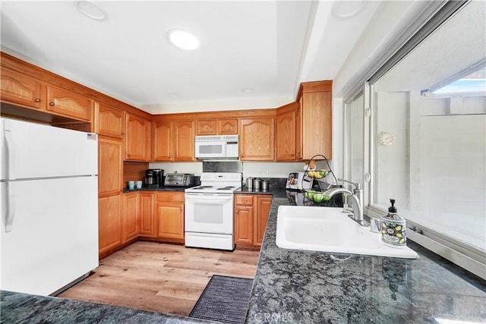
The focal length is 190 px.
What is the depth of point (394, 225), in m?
0.84
